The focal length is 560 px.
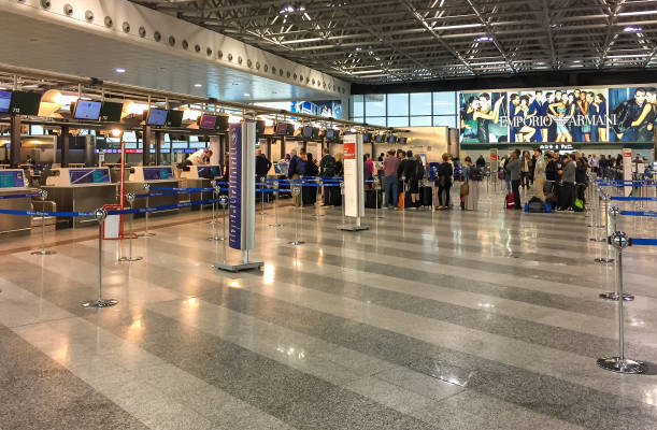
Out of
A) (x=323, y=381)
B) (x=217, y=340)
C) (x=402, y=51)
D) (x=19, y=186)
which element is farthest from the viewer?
(x=402, y=51)

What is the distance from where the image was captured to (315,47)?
2590 cm

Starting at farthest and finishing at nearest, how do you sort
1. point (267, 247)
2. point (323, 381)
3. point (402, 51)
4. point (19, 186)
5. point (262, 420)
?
point (402, 51)
point (19, 186)
point (267, 247)
point (323, 381)
point (262, 420)

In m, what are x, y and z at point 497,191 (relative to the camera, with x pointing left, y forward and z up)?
(-8.57, 28.22, 1.17)

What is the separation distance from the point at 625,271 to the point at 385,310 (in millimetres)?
4158

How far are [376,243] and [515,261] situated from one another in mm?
2782

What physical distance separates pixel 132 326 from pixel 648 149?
38214mm

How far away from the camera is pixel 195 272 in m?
7.85

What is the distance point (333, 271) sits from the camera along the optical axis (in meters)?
7.93

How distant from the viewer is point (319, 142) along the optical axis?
89.4 feet

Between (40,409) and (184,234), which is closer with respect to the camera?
(40,409)

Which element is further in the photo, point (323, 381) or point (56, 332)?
point (56, 332)

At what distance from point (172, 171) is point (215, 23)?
6.50m

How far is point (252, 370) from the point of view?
416cm

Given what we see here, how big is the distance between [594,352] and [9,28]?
670 inches

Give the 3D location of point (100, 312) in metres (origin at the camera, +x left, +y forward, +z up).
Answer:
(2.37, 5.78, -1.01)

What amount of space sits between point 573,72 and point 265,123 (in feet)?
78.6

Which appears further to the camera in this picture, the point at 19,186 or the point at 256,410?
the point at 19,186

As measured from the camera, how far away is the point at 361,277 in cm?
750

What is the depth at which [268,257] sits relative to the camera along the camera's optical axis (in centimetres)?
912

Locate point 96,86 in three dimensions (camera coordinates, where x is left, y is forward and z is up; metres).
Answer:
(5.25, 12.59, 2.91)

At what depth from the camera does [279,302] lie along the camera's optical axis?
6193mm

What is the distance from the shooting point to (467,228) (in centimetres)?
1280
